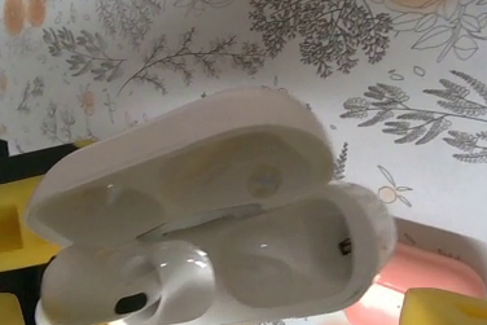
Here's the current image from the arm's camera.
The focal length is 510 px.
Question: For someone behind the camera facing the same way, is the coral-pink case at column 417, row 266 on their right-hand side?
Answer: Yes.

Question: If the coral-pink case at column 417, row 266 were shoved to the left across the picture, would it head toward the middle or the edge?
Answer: The middle.

